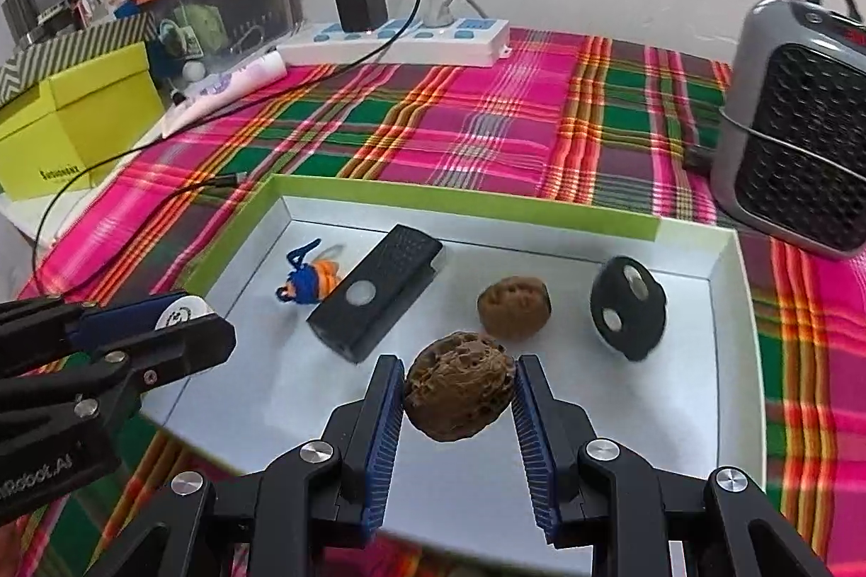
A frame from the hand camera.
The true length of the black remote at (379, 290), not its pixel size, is 7 centimetres.
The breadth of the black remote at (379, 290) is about 3 centimetres.
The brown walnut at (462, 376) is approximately 3 centimetres in width.
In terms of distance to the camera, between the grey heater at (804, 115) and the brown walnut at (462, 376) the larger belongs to the grey heater.
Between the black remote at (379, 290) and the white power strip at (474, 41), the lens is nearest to the black remote.
